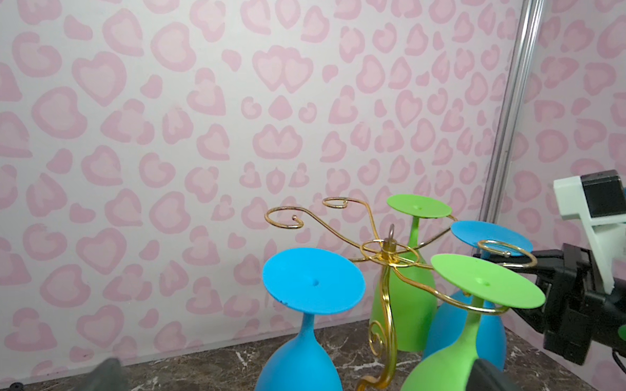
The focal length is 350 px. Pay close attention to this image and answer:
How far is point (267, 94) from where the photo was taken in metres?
0.644

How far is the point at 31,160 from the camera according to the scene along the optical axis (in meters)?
0.502

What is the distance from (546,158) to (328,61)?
1.868 feet

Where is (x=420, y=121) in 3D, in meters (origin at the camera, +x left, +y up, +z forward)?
(-0.242, 0.160, 0.817)

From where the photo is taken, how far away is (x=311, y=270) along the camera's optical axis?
27.4 centimetres

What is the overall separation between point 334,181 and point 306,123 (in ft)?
0.444

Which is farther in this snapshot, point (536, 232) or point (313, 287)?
point (536, 232)

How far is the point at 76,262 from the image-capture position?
0.565 meters

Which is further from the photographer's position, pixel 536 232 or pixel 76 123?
pixel 536 232

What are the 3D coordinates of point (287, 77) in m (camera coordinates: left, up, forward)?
(0.049, 0.210, 0.656)

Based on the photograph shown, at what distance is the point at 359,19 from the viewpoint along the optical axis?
2.272 feet

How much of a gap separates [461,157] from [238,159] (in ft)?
1.848

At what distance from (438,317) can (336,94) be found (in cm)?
44.2

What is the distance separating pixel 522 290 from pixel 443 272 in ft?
0.172

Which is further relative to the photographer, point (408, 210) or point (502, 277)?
point (408, 210)

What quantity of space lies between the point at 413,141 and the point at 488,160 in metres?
0.252

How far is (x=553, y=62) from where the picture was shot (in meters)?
0.833

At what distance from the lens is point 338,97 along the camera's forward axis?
2.335ft

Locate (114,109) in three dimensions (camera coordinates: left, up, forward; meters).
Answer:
(0.316, 0.127, 0.536)

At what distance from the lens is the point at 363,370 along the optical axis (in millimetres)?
678

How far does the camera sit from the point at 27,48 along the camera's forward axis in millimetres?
467

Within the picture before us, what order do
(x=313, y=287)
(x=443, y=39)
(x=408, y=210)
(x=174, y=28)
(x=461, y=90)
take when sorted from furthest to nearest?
(x=461, y=90)
(x=443, y=39)
(x=174, y=28)
(x=408, y=210)
(x=313, y=287)

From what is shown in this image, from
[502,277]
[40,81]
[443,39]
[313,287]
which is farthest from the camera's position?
[443,39]
